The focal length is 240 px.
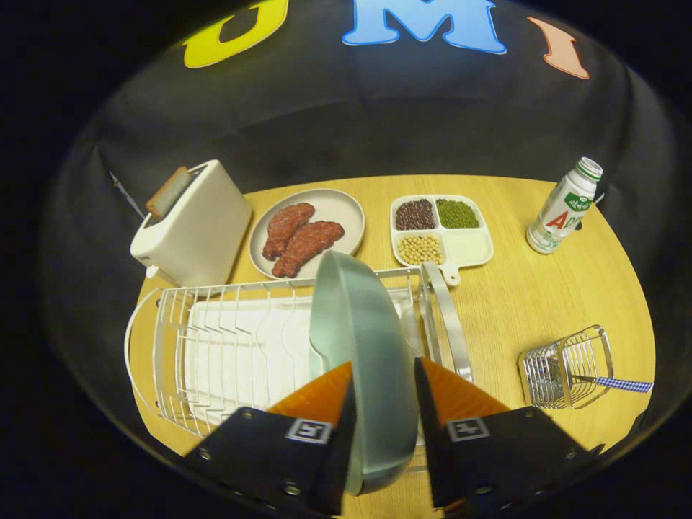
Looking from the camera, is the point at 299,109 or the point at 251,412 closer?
the point at 251,412

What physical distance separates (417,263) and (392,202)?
16.2 cm

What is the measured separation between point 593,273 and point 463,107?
1.553ft

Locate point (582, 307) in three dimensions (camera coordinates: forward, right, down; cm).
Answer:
(21.6, 35.5, 8.2)

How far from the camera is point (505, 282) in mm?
279

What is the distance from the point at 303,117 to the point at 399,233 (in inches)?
14.64

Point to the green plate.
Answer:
[363,339]

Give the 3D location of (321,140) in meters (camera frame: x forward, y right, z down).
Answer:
(0.480, -0.069, -0.310)

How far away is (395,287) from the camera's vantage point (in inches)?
11.46

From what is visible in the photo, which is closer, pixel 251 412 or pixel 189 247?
pixel 251 412

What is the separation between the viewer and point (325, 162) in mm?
532

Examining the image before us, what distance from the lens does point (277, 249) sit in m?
0.36

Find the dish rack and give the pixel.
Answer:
[226, 346]

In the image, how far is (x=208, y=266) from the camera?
1.029ft

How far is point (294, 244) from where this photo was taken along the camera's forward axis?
359 millimetres

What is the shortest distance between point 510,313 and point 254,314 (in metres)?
0.35

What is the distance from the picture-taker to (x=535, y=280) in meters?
0.27

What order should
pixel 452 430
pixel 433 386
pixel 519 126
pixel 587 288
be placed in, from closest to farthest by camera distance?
pixel 452 430, pixel 433 386, pixel 587 288, pixel 519 126

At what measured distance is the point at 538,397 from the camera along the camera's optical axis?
0.15 metres

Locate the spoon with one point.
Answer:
[619, 384]

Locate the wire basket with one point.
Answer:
(567, 367)
